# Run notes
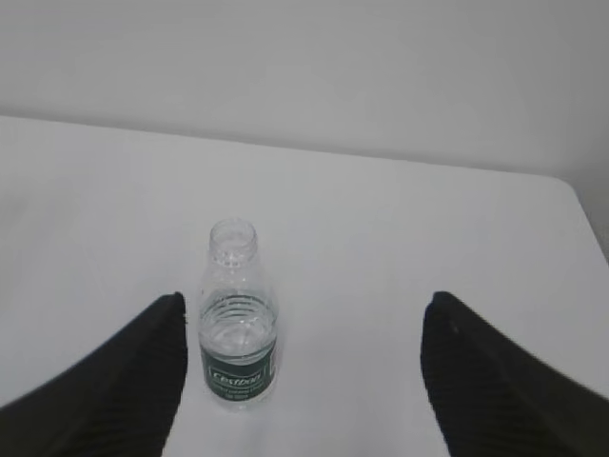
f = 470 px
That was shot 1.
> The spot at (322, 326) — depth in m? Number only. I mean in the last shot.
0.440
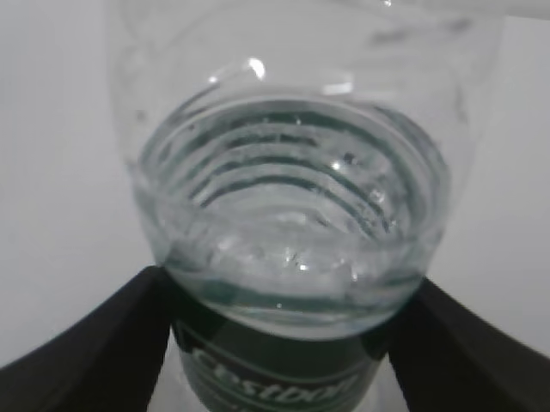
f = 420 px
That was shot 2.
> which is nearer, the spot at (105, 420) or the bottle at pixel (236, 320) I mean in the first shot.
spot at (105, 420)
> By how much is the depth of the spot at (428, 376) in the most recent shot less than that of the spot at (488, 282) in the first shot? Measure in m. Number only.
0.398
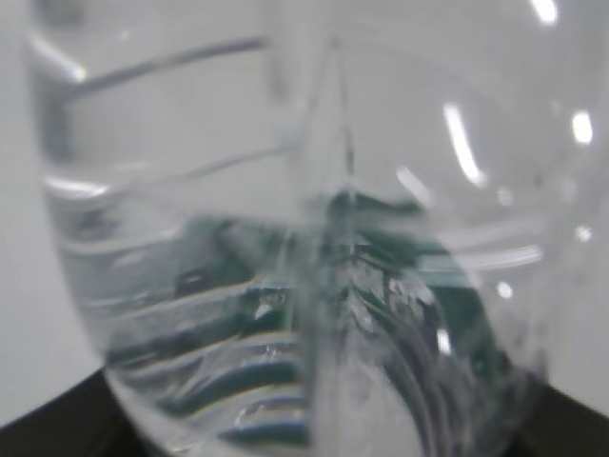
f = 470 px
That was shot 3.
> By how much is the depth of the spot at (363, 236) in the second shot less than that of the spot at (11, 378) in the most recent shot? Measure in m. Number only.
0.111
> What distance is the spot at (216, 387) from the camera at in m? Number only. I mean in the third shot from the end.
0.352
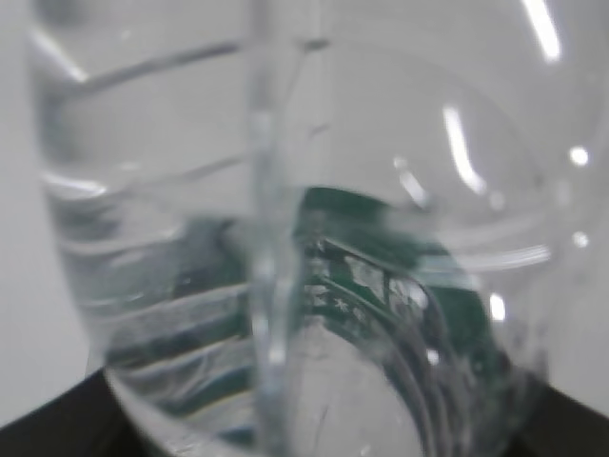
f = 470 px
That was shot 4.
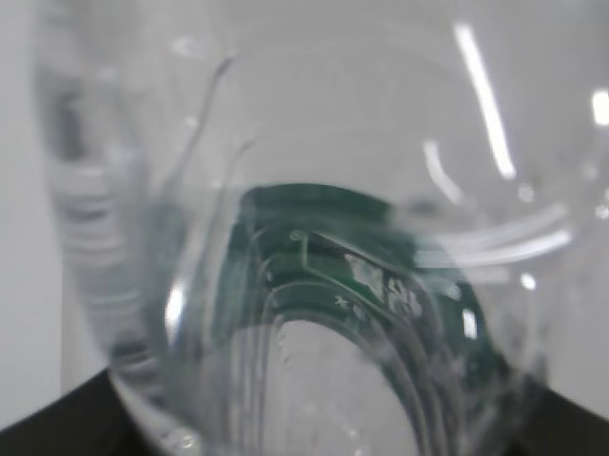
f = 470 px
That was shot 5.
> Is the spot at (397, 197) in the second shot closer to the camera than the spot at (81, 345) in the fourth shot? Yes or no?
yes
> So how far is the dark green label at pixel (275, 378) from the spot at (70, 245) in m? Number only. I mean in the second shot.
0.132
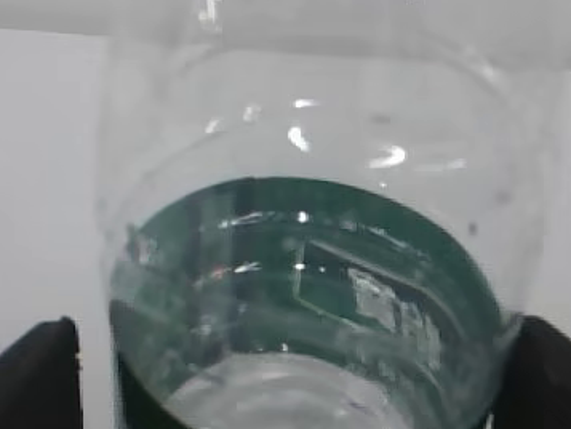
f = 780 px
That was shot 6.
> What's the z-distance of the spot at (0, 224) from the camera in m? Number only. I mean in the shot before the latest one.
0.376
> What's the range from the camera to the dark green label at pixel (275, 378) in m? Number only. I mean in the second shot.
0.079
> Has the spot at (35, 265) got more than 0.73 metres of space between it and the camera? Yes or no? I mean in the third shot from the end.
no
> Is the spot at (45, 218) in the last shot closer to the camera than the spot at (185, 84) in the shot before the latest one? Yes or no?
yes
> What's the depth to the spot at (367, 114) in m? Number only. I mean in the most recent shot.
0.322
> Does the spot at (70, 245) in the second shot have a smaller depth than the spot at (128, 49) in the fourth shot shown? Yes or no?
yes
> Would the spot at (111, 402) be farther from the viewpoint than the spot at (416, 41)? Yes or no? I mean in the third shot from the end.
no
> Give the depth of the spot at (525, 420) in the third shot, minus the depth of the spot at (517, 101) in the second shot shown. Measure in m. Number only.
-0.198
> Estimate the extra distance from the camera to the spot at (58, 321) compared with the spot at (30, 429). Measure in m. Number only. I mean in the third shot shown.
0.273
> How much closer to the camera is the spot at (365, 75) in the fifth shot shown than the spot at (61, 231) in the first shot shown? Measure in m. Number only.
0.170
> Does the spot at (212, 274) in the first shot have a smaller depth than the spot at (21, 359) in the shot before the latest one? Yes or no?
yes
